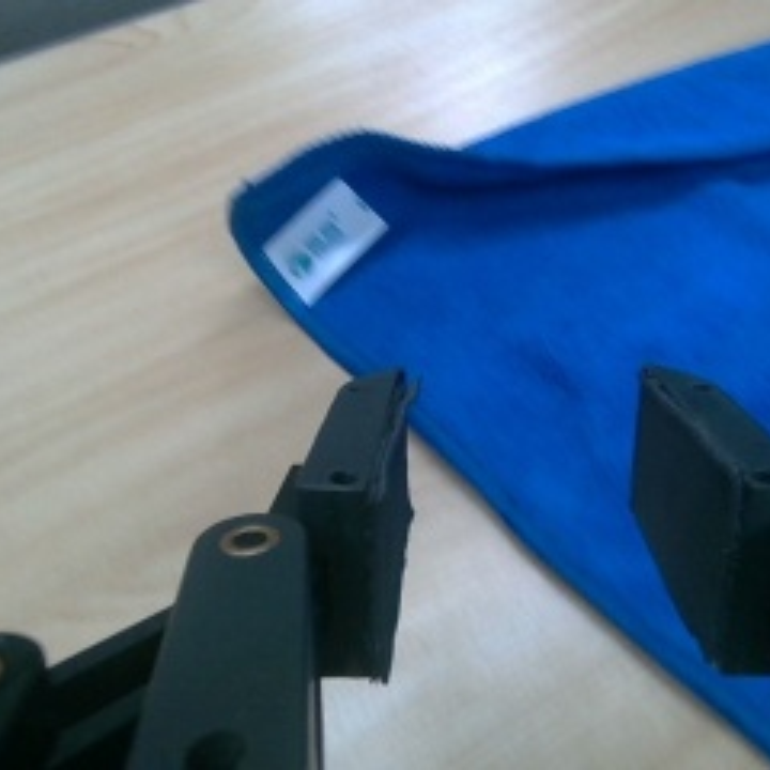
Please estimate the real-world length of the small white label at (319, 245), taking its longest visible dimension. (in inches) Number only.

1.3

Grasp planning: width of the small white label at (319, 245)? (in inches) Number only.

0.9

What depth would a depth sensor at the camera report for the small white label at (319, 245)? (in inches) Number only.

8.4

